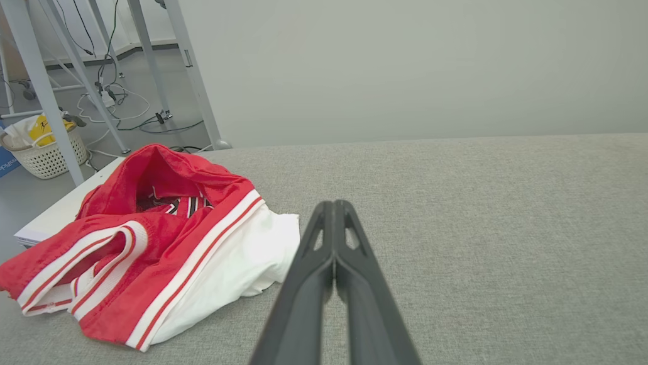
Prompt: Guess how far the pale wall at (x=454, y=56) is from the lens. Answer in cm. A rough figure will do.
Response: Its depth is about 59 centimetres.

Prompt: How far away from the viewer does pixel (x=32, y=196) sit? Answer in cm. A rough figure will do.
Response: Roughly 111 centimetres from the viewpoint.

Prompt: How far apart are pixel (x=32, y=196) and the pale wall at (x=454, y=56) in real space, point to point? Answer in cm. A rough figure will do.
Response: Roughly 147 centimetres.

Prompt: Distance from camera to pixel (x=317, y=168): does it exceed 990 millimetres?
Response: no

